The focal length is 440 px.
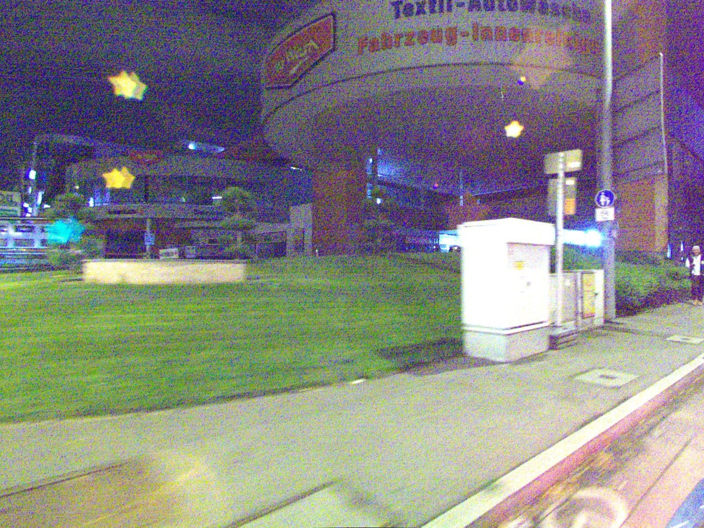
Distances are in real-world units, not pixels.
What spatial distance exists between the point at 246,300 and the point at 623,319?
8357 millimetres

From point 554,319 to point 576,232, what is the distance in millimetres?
64774

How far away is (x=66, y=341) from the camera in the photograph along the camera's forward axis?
517 cm

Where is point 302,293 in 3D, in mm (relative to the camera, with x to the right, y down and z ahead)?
(-911, 527, 8136)

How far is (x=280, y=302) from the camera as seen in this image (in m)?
7.30

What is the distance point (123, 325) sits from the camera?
566cm

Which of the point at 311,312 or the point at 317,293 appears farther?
the point at 317,293

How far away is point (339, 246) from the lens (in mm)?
47859

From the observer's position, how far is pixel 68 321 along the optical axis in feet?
18.9

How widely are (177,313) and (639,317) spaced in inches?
389

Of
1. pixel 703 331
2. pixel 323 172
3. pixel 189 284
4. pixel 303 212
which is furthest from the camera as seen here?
pixel 303 212

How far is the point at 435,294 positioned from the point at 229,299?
5026mm

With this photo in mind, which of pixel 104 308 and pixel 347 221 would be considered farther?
pixel 347 221

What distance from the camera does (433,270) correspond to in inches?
518

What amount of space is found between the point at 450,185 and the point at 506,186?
25.7 ft

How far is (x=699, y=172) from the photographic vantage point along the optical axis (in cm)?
4084

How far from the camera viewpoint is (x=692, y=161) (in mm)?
38869

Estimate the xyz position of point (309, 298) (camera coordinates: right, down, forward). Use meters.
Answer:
(-0.76, 0.60, 7.88)

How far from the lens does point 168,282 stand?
7781mm

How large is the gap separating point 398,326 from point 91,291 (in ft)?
15.9

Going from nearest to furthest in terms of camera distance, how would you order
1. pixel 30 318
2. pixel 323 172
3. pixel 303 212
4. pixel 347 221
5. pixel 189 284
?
pixel 30 318 < pixel 189 284 < pixel 347 221 < pixel 323 172 < pixel 303 212

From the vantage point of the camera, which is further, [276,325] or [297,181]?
[297,181]

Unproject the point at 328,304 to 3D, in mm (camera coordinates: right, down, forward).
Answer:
(-407, 689, 7755)
